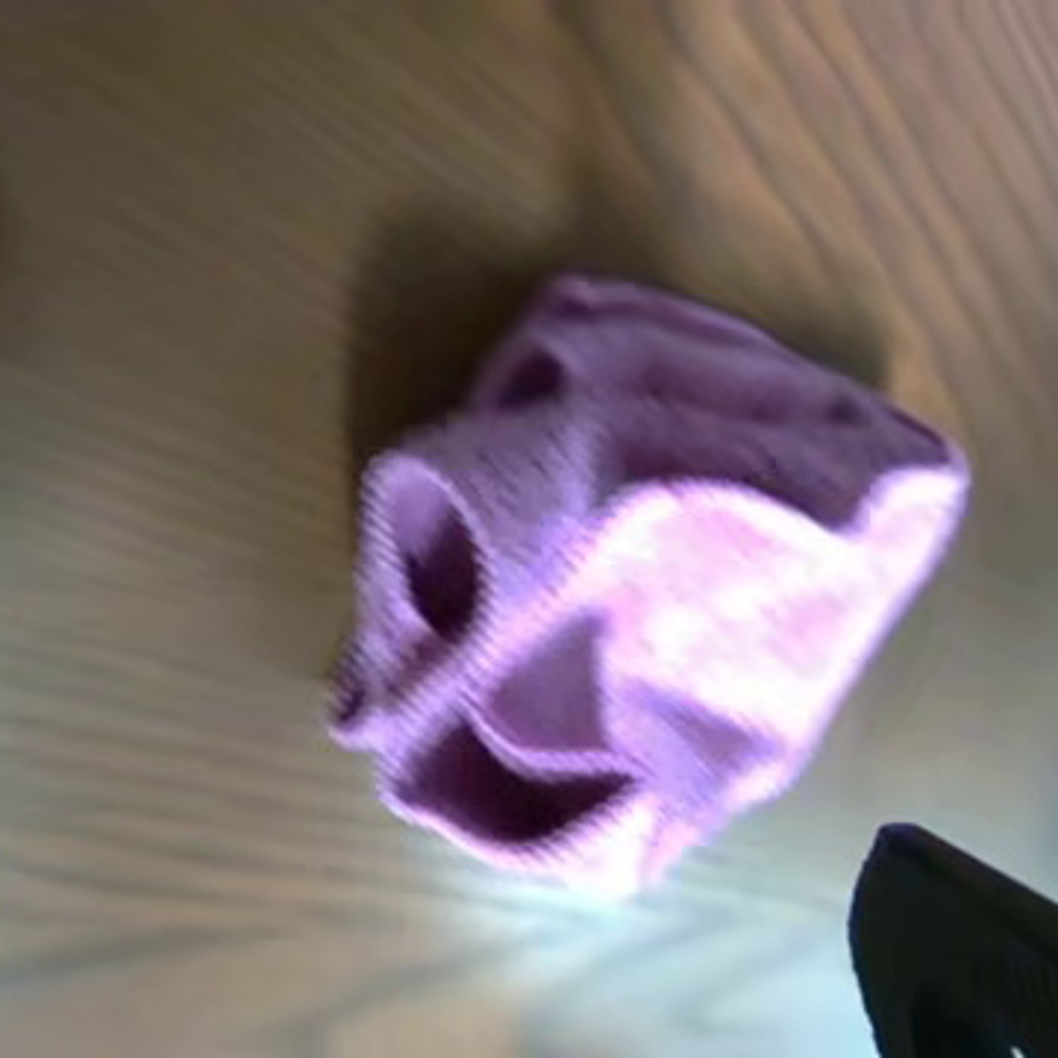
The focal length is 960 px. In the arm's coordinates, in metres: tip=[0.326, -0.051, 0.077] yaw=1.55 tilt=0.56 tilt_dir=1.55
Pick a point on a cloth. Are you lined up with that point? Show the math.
Cloth: pixel (598, 733)
Where the gripper would land: (128, 531)
Error right in the image ~ 0.073 m
Error up in the image ~ -0.043 m
Image right, in the arm's axes = (cos(yaw), sin(yaw)) = (cos(1.55), sin(1.55)) = (0.021, 1.000)
Image up, in the arm's axes = (-sin(yaw), cos(yaw)) = (-1.000, 0.021)
Move = error right * image right + error up * image up = 0.073 * (0.021, 1.000) + (-0.043) * (-1.000, 0.021) = (0.045, 0.072) m
Target = tip + move = (0.326, -0.051) + (0.045, 0.072) = (0.371, 0.021) m
Length of the move = sqrt(0.045**2 + 0.072**2) = 0.085 m
Lined up (within 0.02 m)? 0.085 >= 0.02, so no
